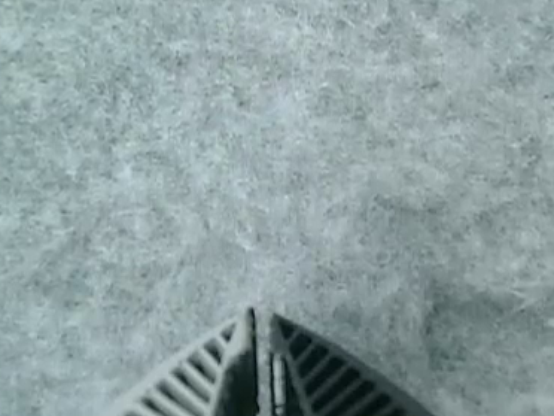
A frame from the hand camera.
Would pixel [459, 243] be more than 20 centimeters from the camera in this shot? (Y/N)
N
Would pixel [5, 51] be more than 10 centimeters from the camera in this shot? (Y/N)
Y
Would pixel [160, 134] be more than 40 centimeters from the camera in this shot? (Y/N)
N
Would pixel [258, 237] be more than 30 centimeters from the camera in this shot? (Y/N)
N
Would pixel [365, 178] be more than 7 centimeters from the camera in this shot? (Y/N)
Y
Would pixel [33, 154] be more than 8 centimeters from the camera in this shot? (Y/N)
Y
